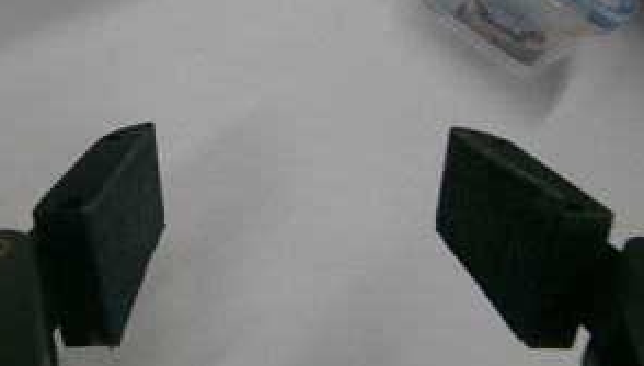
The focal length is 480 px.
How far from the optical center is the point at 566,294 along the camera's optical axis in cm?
8.4

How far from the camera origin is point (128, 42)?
0.549ft

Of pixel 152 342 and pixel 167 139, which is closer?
pixel 152 342

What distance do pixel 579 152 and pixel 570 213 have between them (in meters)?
0.21

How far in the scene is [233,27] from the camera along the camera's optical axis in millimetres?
193

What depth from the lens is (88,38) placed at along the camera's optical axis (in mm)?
161

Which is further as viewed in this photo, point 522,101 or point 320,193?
point 522,101

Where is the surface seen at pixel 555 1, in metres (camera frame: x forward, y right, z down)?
(0.227, 0.106, -0.083)

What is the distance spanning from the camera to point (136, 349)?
0.417 feet

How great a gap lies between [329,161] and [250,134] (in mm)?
33

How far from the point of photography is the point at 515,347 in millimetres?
186

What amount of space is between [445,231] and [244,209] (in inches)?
2.81

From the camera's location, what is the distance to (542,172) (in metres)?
0.09

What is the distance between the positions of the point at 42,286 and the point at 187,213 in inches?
3.36

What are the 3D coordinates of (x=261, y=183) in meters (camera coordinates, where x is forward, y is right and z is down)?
(0.168, -0.022, 0.000)

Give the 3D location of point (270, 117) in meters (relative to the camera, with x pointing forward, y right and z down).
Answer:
(0.182, -0.020, -0.025)

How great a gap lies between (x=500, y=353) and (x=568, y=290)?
110 millimetres

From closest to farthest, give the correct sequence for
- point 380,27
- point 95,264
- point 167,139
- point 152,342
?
point 95,264 → point 152,342 → point 167,139 → point 380,27

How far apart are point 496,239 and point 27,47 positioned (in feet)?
0.50

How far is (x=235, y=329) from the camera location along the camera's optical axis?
5.57 inches

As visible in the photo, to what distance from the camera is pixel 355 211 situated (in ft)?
0.59

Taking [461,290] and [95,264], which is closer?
[95,264]

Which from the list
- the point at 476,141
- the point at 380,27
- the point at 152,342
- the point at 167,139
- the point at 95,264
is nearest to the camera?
the point at 95,264
